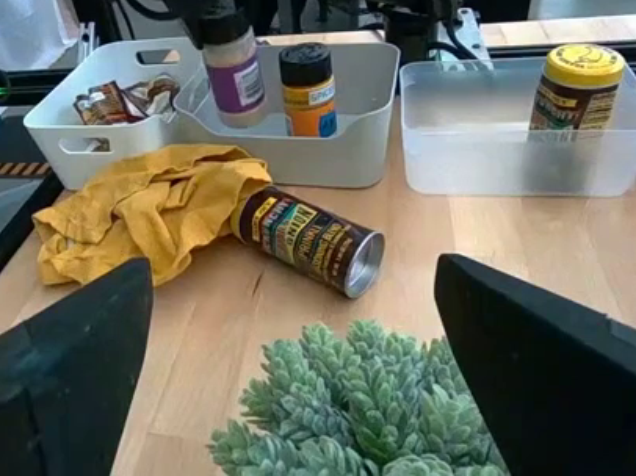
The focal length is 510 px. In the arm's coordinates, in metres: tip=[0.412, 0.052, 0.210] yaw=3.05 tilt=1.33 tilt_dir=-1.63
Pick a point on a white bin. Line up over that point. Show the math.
White bin: pixel (473, 154)
Spot straight below the gripper: (314, 461)
Gap right in the image ≈ 0.151 m
Gap up in the image ≈ 0.267 m
Image right, in the arm's axes = (cos(yaw), sin(yaw)) = (cos(3.05), sin(3.05)) = (-0.996, 0.091)
Image up, in the arm's axes = (-sin(yaw), cos(yaw)) = (-0.091, -0.996)
Move = gap right · image right + gap up · image up = 0.151 · (-0.996, 0.091) + 0.267 · (-0.091, -0.996) = (-0.175, -0.252) m
Goal = tip + move = (0.412, 0.052) + (-0.175, -0.252) = (0.237, -0.200) m
Length of the move = √((-0.175)² + (-0.252)²) = 0.307 m
Lined up before the move (within 0.02 m)? 0.307 ≥ 0.02, so no
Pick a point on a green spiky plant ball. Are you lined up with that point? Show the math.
Green spiky plant ball: pixel (362, 411)
Spot straight below the gripper: (314, 461)
Gap right in the image ≈ 0.018 m
Gap up in the image ≈ 0.015 m
Image right, in the arm's axes = (cos(yaw), sin(yaw)) = (cos(3.05), sin(3.05)) = (-0.996, 0.091)
Image up, in the arm's axes = (-sin(yaw), cos(yaw)) = (-0.091, -0.996)
Move = gap right · image right + gap up · image up = 0.018 · (-0.996, 0.091) + 0.015 · (-0.091, -0.996) = (-0.019, -0.013) m
Goal = tip + move = (0.412, 0.052) + (-0.019, -0.013) = (0.393, 0.039) m
Length of the move = √((-0.019)² + (-0.013)²) = 0.023 m
Lined up (within 0.02 m)? 0.023 ≥ 0.02, so no
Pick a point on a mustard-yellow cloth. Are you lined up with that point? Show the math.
Mustard-yellow cloth: pixel (149, 210)
Spot straight below the gripper: (314, 461)
Gap right in the image ≈ -0.099 m
Gap up in the image ≈ 0.226 m
Image right, in the arm's axes = (cos(yaw), sin(yaw)) = (cos(3.05), sin(3.05)) = (-0.996, 0.091)
Image up, in the arm's axes = (-sin(yaw), cos(yaw)) = (-0.091, -0.996)
Move = gap right · image right + gap up · image up = -0.099 · (-0.996, 0.091) + 0.226 · (-0.091, -0.996) = (0.078, -0.234) m
Goal = tip + move = (0.412, 0.052) + (0.078, -0.234) = (0.490, -0.182) m
Length of the move = √(0.078² + (-0.234)²) = 0.247 m
Lined up (within 0.02 m)? 0.247 ≥ 0.02, so no
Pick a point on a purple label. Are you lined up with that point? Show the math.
Purple label: pixel (237, 82)
Spot straight below the gripper: (314, 461)
Gap right in the image ≈ -0.027 m
Gap up in the image ≈ 0.326 m
Image right, in the arm's axes = (cos(yaw), sin(yaw)) = (cos(3.05), sin(3.05)) = (-0.996, 0.091)
Image up, in the arm's axes = (-sin(yaw), cos(yaw)) = (-0.091, -0.996)
Move = gap right · image right + gap up · image up = -0.027 · (-0.996, 0.091) + 0.326 · (-0.091, -0.996) = (-0.003, -0.327) m
Goal = tip + move = (0.412, 0.052) + (-0.003, -0.327) = (0.409, -0.275) m
Length of the move = √((-0.003)² + (-0.327)²) = 0.327 m
Lined up (within 0.02 m)? 0.327 ≥ 0.02, so no
